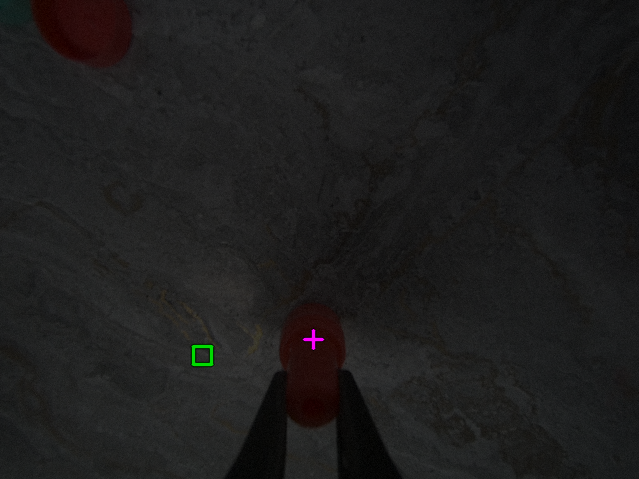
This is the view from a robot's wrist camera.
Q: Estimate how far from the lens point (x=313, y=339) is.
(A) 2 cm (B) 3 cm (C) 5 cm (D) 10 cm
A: (D) 10 cm
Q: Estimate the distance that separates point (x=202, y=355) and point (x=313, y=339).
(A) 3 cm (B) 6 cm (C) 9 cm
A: (B) 6 cm
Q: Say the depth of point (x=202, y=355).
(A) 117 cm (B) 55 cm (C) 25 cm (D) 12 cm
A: (D) 12 cm
